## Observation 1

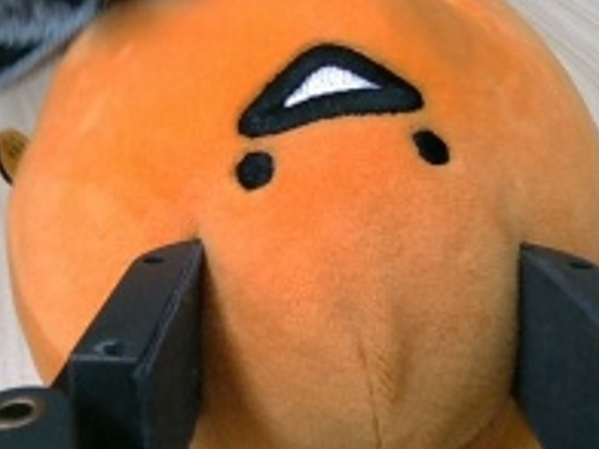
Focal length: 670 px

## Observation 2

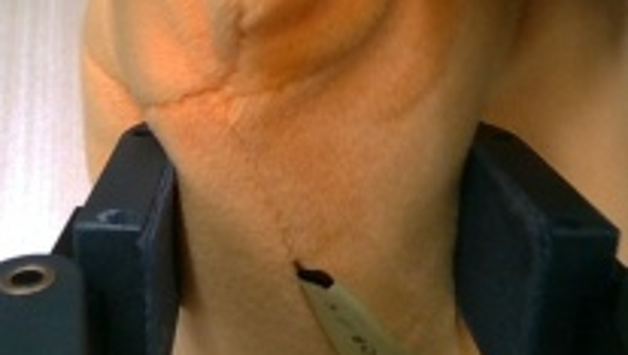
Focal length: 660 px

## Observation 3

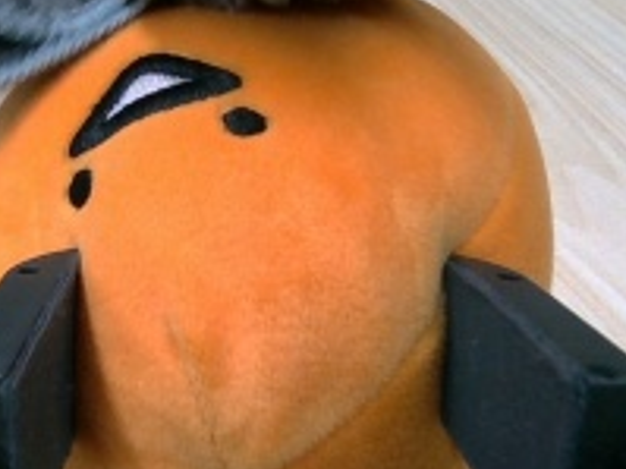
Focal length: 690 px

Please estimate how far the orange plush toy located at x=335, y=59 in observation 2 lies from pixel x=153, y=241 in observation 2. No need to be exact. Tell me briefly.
Roughly 3 centimeters.

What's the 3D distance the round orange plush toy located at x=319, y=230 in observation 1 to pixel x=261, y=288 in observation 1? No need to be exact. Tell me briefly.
Best guess: 1 centimeter.

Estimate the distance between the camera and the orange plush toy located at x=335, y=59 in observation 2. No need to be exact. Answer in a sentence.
It's about 7 centimeters away.

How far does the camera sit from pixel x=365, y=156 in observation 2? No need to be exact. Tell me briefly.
8 centimeters or so.

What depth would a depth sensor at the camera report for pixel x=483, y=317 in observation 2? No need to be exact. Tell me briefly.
Somewhere near 9 centimeters.

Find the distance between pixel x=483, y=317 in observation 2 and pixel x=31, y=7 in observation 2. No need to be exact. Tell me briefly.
Roughly 19 centimeters in a straight line.

